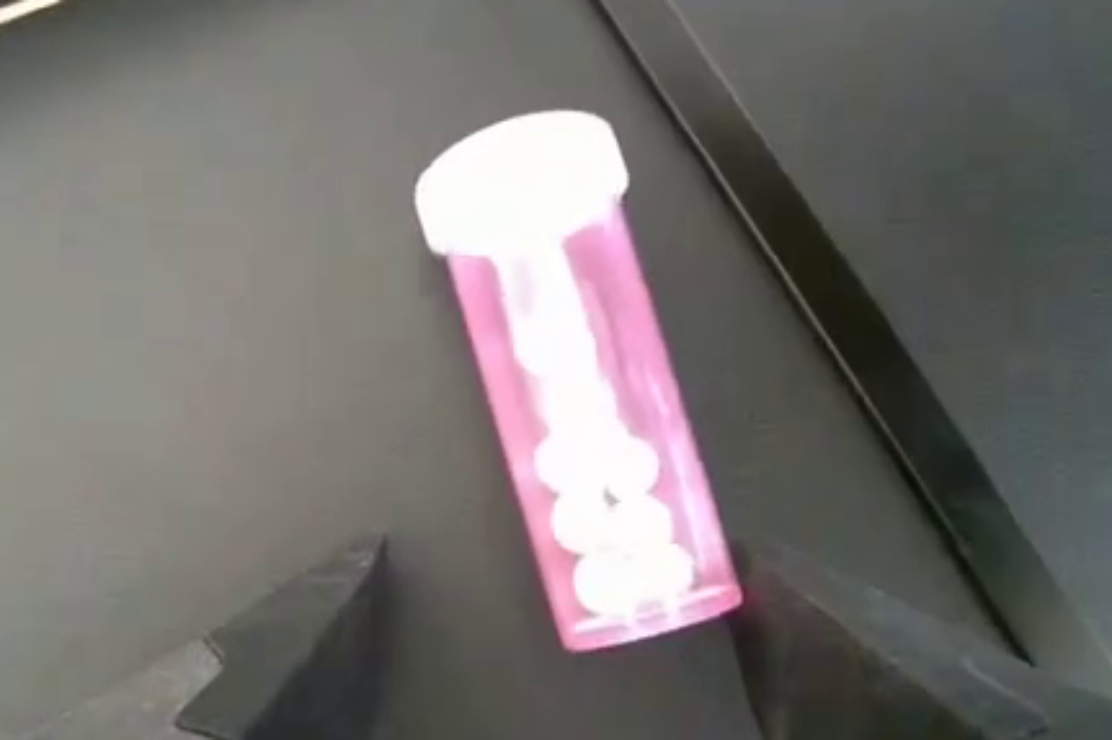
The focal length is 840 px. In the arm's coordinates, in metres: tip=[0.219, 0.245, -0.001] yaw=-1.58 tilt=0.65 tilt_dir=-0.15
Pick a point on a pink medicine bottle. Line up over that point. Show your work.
Pink medicine bottle: at (581, 431)
Where the gripper would land: (556, 583)
Gap right in the picture ≈ 0.001 m
Gap up in the picture ≈ 0.017 m
Picture right, in the arm's axes = (cos(yaw), sin(yaw)) = (cos(-1.58), sin(-1.58)) = (-0.009, -1.000)
Picture up, in the arm's axes = (-sin(yaw), cos(yaw)) = (1.000, -0.009)
Move = gap right · picture right + gap up · picture up = 0.001 · (-0.009, -1.000) + 0.017 · (1.000, -0.009) = (0.017, -0.001) m
New position = tip + move = (0.219, 0.245) + (0.017, -0.001) = (0.236, 0.244) m
Length of the move = √(0.017² + (-0.001)²) = 0.017 m
Lined up before moving (within 0.02 m)? 0.017 < 0.02, so yes
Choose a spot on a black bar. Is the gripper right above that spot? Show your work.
Black bar: at (811, 302)
Where the gripper would land: (556, 583)
Gap right in the picture ≈ 0.040 m
Gap up in the picture ≈ 0.042 m
Picture right, in the arm's axes = (cos(yaw), sin(yaw)) = (cos(-1.58), sin(-1.58)) = (-0.009, -1.000)
Picture up, in the arm's axes = (-sin(yaw), cos(yaw)) = (1.000, -0.009)
Move = gap right · picture right + gap up · picture up = 0.040 · (-0.009, -1.000) + 0.042 · (1.000, -0.009) = (0.042, -0.040) m
New position = tip + move = (0.219, 0.245) + (0.042, -0.040) = (0.261, 0.205) m
Length of the move = √(0.042² + (-0.040)²) = 0.058 m
Lined up (within 0.02 m)? 0.058 ≥ 0.02, so no
